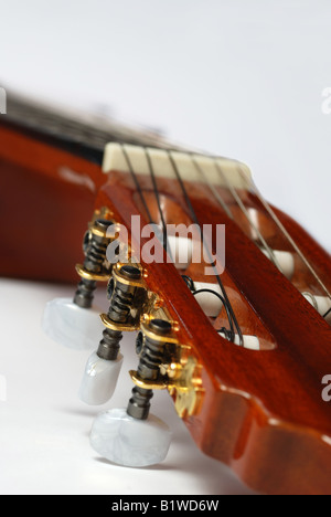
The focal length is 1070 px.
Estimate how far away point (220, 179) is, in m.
0.408
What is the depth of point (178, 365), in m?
0.275
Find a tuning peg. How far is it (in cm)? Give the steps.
Pixel: (130, 439)
Opposite edges: (92, 431), (169, 446)
Span in pixels = √((169 − 92)² + (446 − 431)²) = 78 px
True span ≈ 2.2 cm
Distance = focal length × true span ÷ span in pixels = 1070 × 2.2 ÷ 78 = 30.2 cm
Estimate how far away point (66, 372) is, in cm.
36.4
